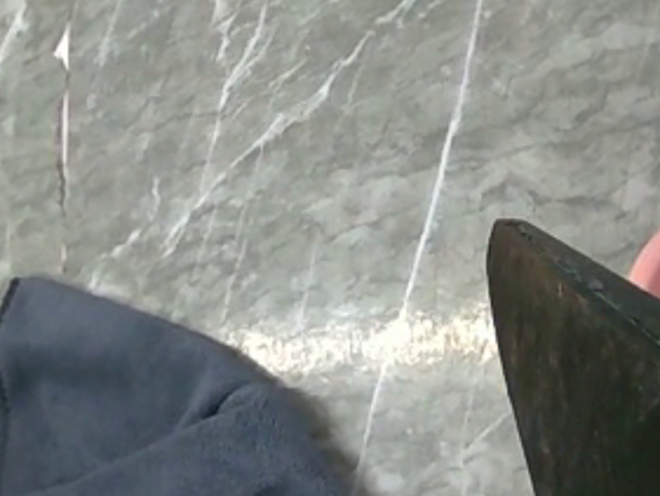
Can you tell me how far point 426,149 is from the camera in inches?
13.98

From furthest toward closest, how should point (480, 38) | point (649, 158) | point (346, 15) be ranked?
point (346, 15), point (480, 38), point (649, 158)

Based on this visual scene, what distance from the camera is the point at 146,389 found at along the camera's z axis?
0.382m

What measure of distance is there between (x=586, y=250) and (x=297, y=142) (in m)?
0.123

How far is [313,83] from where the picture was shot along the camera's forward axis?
1.252 feet

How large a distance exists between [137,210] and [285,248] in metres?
0.079

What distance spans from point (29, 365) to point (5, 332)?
0.019 m

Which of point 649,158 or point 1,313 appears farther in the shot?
point 1,313

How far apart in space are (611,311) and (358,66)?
0.921 feet

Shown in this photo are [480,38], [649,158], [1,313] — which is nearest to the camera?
[649,158]

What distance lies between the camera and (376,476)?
1.130 feet

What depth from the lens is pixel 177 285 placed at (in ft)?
1.294

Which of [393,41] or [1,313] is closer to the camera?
[393,41]

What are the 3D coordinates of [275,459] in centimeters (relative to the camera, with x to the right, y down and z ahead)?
(-2.0, 7.3, 33.3)

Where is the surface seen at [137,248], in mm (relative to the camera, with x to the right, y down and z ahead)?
(-85, 0, 407)

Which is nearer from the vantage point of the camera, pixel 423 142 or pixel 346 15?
pixel 423 142

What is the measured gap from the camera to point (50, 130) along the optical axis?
44.2 cm

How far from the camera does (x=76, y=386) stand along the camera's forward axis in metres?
0.396

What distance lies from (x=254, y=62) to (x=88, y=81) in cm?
9.4

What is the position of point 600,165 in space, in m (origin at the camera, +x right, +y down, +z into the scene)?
(0.093, -0.029, 0.326)

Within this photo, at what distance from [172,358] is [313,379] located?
59mm

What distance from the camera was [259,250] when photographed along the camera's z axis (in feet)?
1.246

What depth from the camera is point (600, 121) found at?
12.93 inches
